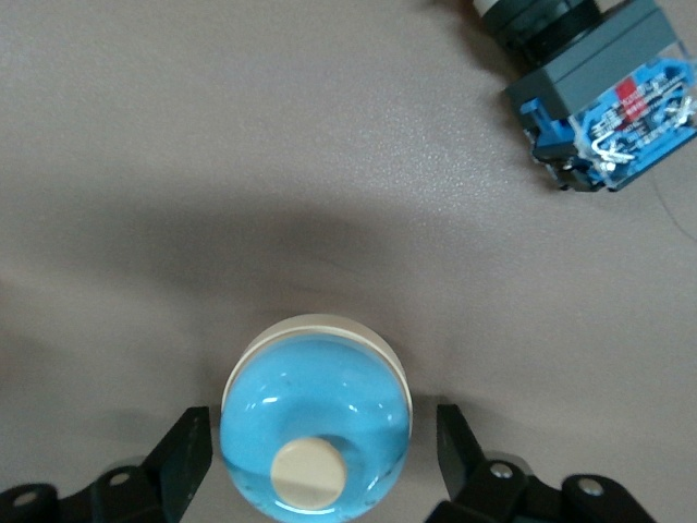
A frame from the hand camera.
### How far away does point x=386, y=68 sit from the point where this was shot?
13.4 centimeters

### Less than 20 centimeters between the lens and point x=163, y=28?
yes

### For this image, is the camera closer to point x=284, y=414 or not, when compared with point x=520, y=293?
yes

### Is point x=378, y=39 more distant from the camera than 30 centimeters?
no

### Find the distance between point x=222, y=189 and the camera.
13.9 centimeters

